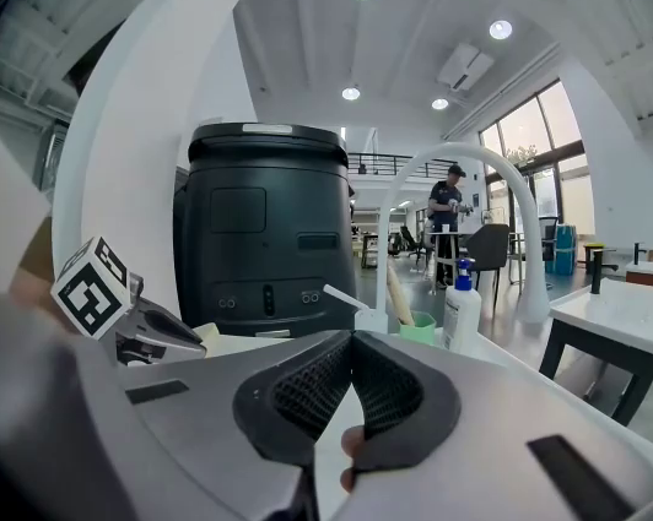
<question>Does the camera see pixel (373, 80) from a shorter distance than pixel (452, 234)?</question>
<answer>no</answer>
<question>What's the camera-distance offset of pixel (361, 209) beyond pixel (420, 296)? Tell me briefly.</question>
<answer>Pixel (361, 209) is farther by 3.8 m.</answer>
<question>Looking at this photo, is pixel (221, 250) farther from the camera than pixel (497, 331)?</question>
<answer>no</answer>
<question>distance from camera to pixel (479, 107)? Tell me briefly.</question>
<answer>I'd say 3.1 m.</answer>
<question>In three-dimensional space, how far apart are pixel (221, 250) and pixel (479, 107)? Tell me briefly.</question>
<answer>~6.8 m</answer>
